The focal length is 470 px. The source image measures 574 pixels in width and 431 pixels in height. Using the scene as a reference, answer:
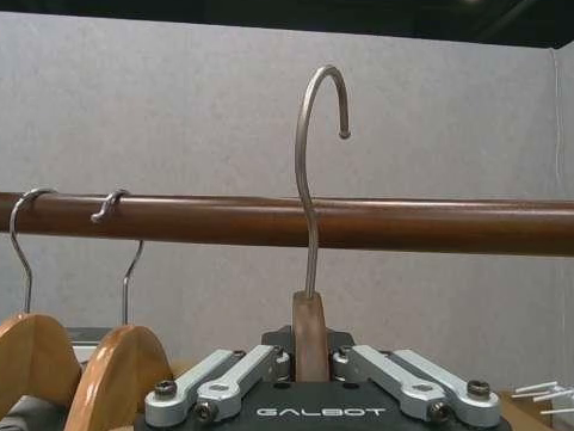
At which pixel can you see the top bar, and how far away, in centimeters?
(383, 225), 21.3 centimeters

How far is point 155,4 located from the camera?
4.66m

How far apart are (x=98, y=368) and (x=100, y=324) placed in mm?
1644

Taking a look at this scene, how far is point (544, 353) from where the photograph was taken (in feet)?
5.96

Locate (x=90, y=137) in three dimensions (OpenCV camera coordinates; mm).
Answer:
(-737, -290, 1747)

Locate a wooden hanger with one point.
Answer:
(310, 331)

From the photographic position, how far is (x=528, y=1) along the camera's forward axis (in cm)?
446.0

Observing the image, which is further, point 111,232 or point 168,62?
point 168,62

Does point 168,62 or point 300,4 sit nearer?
point 168,62

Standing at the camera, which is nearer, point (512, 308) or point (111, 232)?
point (111, 232)

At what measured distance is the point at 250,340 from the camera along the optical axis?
179.4cm

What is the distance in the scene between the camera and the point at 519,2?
453.2cm

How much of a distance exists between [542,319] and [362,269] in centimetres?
75.5

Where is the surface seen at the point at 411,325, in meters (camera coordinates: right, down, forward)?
(0.490, 0.435, 1.834)

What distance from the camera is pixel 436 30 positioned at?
200.22 inches

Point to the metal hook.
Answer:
(302,171)

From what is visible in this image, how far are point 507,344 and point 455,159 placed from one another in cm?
76.9

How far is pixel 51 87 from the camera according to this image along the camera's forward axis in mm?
1739

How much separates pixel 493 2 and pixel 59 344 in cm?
565.0

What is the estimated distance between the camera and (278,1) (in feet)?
15.03
